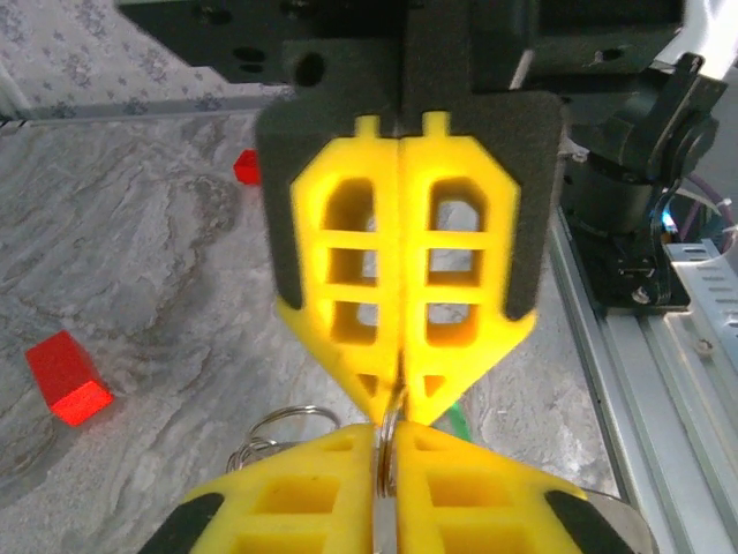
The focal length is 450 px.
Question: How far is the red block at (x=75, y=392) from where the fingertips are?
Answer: 28.5cm.

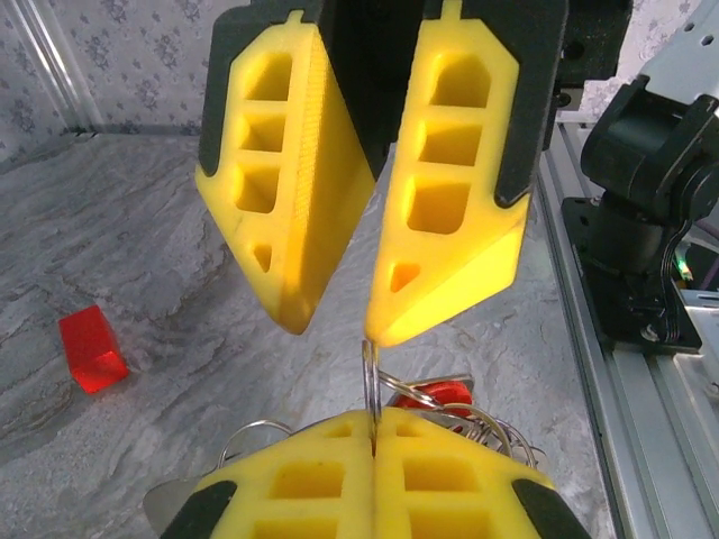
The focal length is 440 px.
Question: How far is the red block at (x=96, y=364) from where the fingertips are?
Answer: 29.1cm.

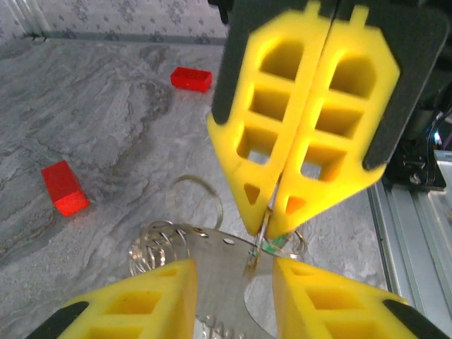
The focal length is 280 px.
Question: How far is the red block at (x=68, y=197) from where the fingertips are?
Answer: 27.7cm.

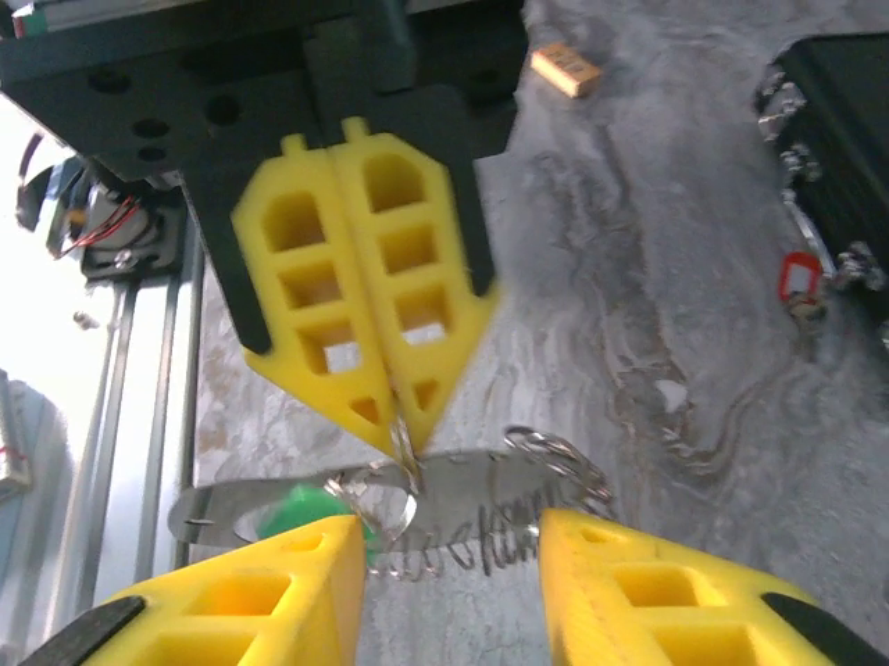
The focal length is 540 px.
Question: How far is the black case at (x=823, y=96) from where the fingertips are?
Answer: 43.5cm.

